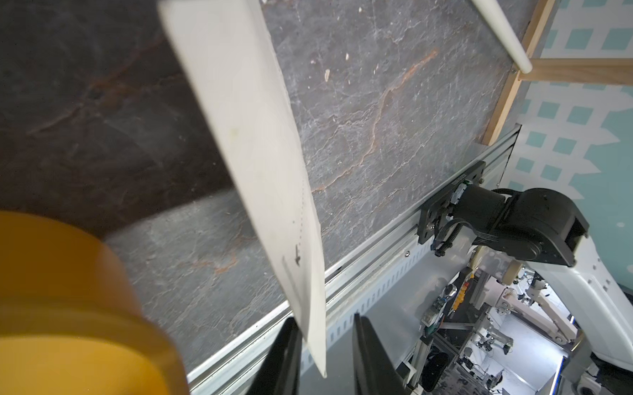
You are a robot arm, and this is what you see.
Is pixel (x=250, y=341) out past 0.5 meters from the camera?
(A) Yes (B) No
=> B
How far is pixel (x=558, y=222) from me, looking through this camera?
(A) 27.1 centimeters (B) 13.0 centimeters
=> A
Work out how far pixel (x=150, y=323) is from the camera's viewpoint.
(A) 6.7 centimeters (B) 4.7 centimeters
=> A
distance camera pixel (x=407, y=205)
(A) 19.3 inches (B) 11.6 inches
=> B
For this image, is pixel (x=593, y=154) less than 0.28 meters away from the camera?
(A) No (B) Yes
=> A
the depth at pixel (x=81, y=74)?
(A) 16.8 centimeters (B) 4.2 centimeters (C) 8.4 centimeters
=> C
